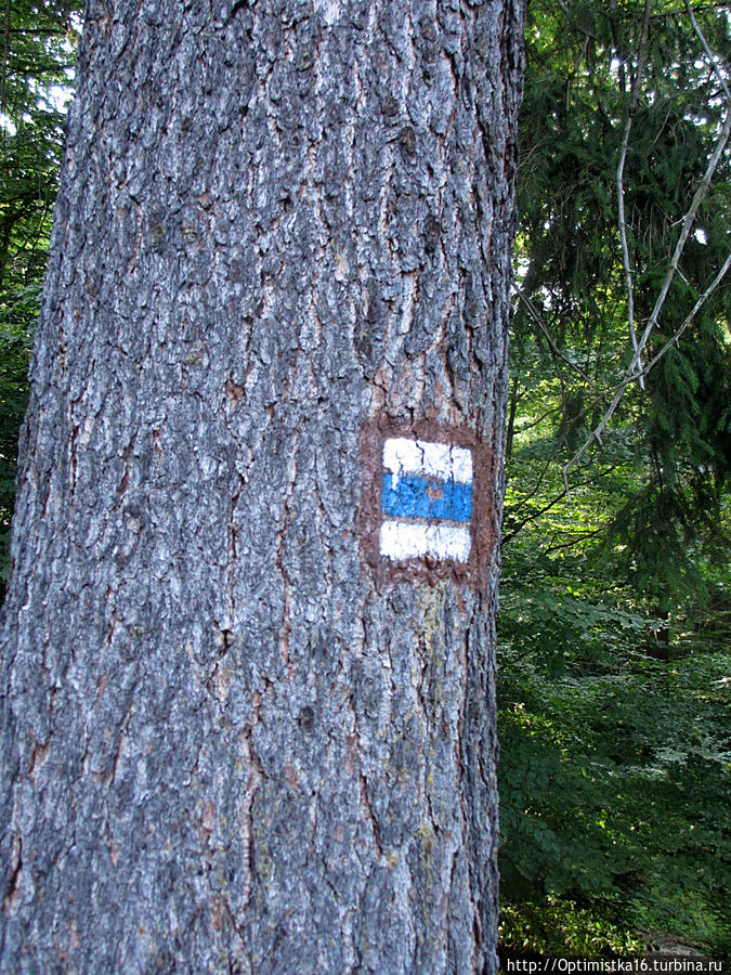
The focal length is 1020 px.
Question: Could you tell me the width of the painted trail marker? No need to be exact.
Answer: 100 millimetres

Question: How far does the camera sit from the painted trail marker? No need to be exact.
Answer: 880 millimetres

